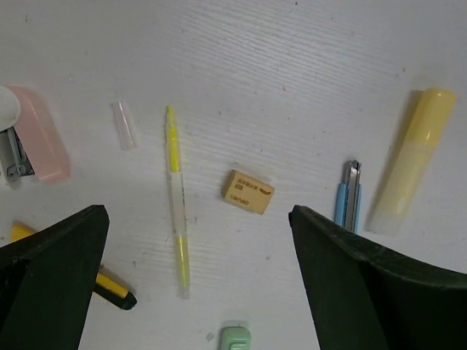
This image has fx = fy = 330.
If the arms must not cross, with one working from the image's left and the other from its right, which object goes to the right arm, the pen located at 172,141 or the tan eraser located at 244,191?
A) the pen
B) the tan eraser
Answer: B) the tan eraser
Which way would you flick the tan eraser located at 244,191, right or left from the camera's view, to widen its gap to the pen located at 172,141?
A) left
B) right
Answer: B) right
